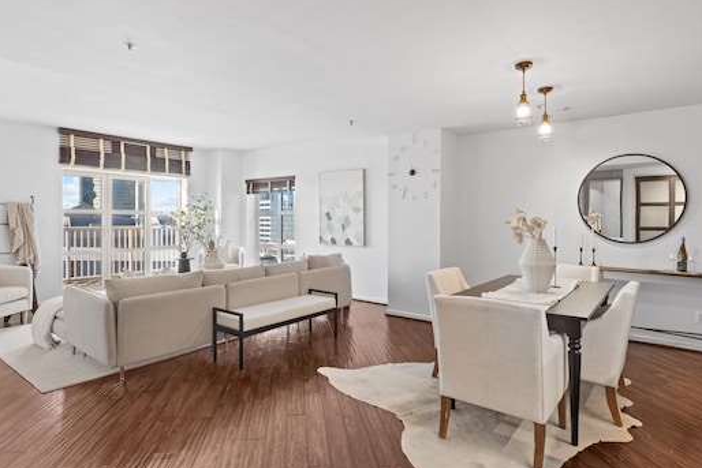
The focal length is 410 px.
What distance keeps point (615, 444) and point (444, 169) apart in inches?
137

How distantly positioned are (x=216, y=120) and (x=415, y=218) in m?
2.90

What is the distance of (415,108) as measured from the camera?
14.0ft

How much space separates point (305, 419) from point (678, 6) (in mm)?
3263

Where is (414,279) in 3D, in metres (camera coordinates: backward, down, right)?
(-5.42, 0.59, 0.84)

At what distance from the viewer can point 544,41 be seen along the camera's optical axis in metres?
2.65

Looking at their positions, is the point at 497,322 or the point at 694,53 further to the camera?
the point at 694,53

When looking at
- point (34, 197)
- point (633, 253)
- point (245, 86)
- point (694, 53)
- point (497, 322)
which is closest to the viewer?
point (497, 322)

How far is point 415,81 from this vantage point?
3.42 metres

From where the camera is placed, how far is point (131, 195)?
678 centimetres

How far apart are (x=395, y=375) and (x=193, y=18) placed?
300 centimetres

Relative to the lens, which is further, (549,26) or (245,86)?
(245,86)

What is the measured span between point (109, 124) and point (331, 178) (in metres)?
3.25

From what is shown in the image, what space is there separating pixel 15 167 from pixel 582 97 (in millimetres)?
6865

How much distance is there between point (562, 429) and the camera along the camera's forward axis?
260cm

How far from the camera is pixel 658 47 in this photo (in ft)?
8.93

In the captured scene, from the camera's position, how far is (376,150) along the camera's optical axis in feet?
20.4

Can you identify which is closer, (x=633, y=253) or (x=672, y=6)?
(x=672, y=6)

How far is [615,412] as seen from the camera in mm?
2655

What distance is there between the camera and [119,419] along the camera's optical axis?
2689 mm

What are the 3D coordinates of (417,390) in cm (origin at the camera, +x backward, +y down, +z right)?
(-316, 120, 51)

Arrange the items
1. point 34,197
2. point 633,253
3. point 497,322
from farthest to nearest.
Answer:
1. point 34,197
2. point 633,253
3. point 497,322

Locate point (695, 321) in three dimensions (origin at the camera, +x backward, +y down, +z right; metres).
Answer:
(-4.23, 0.89, 3.52)
